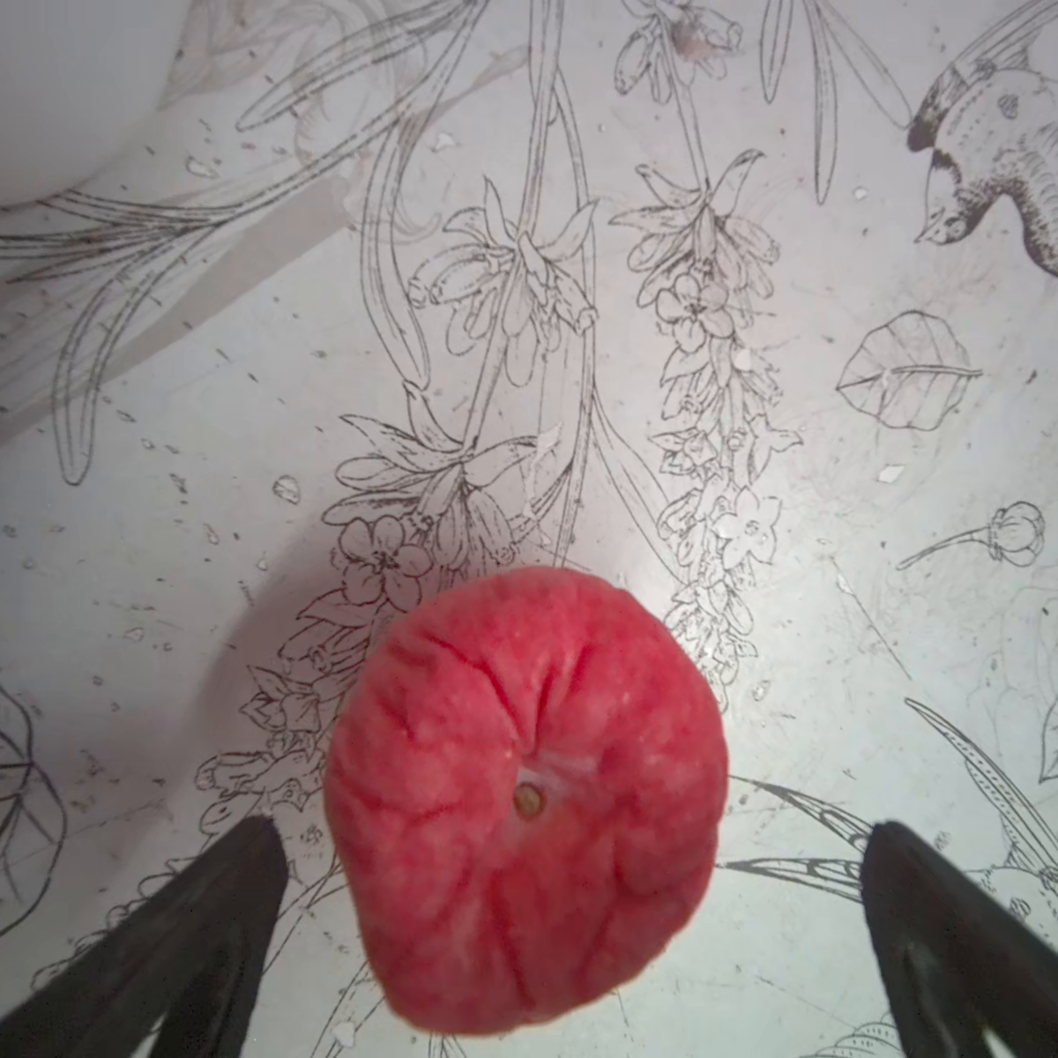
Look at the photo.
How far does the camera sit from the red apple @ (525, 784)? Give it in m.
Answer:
0.092m
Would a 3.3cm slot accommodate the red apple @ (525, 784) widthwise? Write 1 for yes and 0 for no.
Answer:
0
